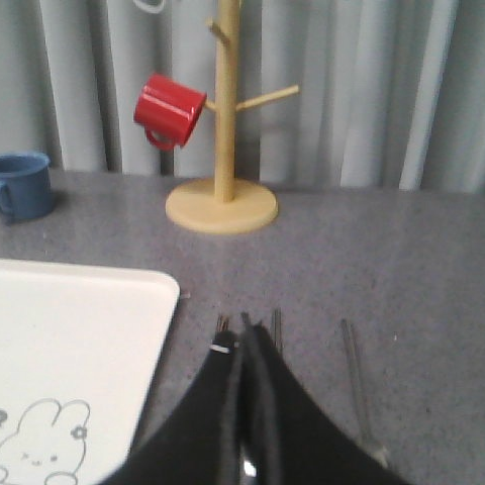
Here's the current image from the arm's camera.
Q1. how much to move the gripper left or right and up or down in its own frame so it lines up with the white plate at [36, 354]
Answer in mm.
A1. left by 170 millimeters and down by 173 millimeters

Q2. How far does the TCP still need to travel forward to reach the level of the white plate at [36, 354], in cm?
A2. approximately 25.7 centimeters

